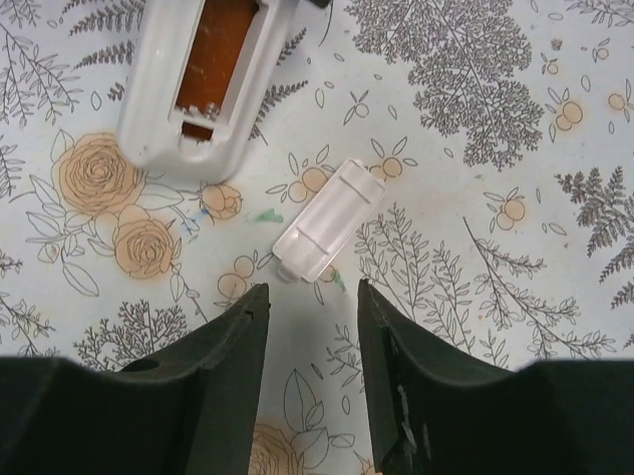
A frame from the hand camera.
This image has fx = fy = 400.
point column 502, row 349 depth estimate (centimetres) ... 17.3
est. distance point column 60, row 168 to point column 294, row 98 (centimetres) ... 11.2
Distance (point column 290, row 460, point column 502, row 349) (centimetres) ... 10.4
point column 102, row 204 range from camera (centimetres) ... 17.7
